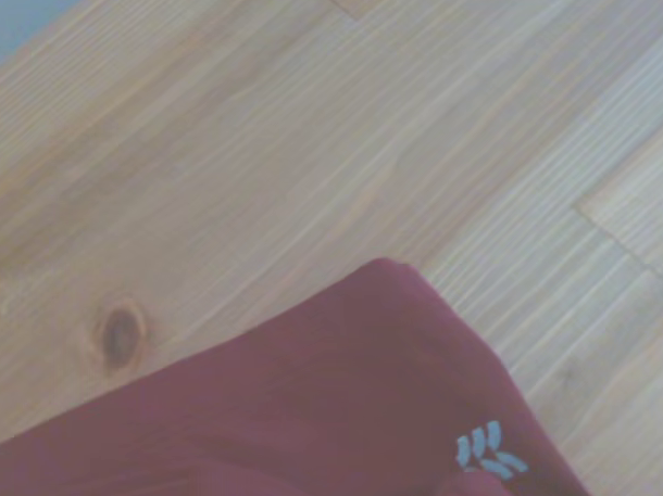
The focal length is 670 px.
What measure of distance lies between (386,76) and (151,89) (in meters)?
0.08

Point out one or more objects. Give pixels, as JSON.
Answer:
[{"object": "small pale logo", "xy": [488, 450]}]

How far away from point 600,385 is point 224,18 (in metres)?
0.17

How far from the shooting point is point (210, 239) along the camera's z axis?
20.7 cm

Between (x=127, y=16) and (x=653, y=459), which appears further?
(x=127, y=16)

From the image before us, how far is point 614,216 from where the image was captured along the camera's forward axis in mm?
189

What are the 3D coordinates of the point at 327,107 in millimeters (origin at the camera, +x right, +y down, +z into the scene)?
(-1, -46, 218)

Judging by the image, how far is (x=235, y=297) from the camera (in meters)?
0.20

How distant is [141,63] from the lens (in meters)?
0.24

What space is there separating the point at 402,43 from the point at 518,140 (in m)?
0.05

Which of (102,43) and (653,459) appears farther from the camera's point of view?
(102,43)

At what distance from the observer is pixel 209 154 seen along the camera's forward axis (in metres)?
0.22

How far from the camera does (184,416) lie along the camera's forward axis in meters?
0.19

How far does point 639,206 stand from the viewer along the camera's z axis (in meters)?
0.19

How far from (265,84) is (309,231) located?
0.06 meters

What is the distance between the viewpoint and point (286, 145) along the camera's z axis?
0.705 feet

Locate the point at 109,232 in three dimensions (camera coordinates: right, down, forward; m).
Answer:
(-0.071, -0.005, 0.213)
